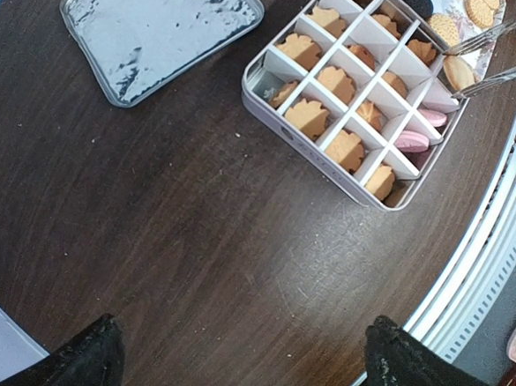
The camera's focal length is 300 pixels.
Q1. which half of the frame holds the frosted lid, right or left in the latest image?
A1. Left.

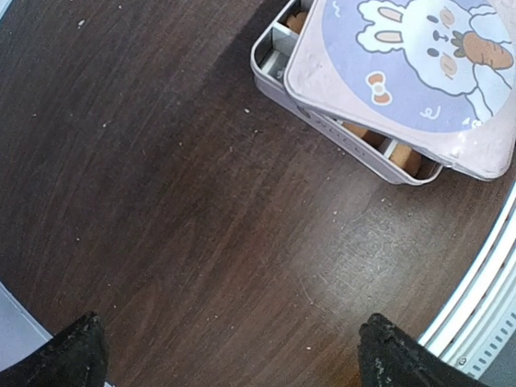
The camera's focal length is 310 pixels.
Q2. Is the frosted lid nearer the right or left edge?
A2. Right.

